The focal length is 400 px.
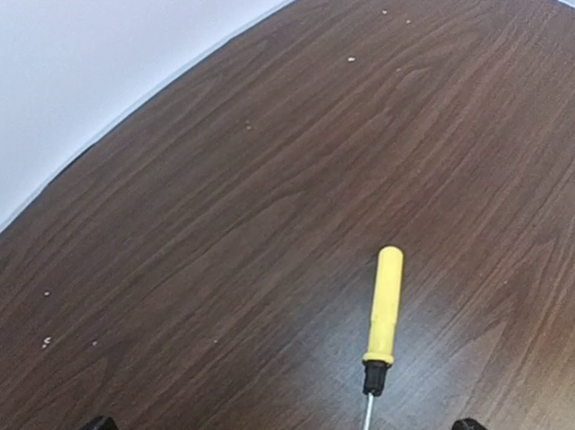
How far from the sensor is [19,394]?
27.3 cm

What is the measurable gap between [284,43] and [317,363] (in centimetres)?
36.7

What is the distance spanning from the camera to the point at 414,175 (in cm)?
31.8

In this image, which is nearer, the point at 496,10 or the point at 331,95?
the point at 331,95

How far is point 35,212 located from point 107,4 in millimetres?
244

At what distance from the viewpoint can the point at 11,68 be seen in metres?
0.330

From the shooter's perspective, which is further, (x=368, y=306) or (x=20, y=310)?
(x=20, y=310)

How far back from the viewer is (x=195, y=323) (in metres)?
0.284

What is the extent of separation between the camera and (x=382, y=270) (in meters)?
0.263

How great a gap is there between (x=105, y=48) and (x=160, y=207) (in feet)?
0.681

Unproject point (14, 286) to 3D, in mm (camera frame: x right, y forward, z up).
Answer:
(-276, 337, -69)

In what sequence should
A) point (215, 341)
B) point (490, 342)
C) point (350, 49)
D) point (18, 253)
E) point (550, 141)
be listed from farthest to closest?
point (350, 49), point (18, 253), point (550, 141), point (215, 341), point (490, 342)

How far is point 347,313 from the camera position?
26.7 cm

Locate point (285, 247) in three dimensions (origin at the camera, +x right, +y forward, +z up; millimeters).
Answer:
(-1, 304, -24)

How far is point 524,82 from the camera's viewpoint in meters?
0.356

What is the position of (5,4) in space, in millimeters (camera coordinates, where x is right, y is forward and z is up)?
(-274, 291, 213)

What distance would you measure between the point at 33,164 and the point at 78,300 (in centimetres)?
19.3

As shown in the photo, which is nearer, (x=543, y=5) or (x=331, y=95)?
(x=331, y=95)

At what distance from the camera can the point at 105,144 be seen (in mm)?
420

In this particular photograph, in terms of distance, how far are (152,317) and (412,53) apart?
372mm

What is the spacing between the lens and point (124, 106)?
0.446 m

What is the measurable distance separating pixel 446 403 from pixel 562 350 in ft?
0.300

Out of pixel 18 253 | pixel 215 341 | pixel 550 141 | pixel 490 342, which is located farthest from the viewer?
pixel 18 253
